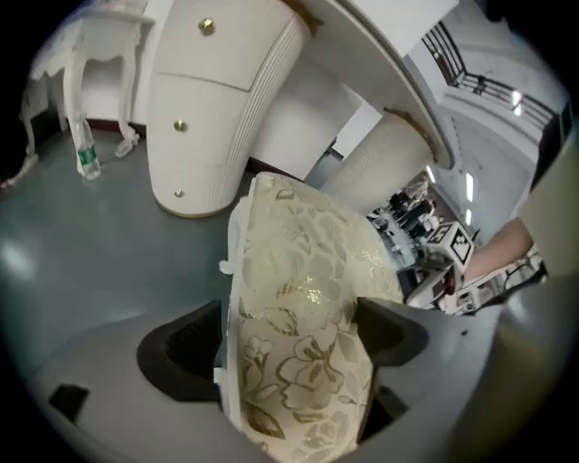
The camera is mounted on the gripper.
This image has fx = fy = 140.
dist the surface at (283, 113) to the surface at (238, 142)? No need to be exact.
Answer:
Straight line: 50 centimetres.
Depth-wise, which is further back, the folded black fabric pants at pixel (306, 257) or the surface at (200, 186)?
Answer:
I'd need a view that shows the folded black fabric pants, and this one doesn't.
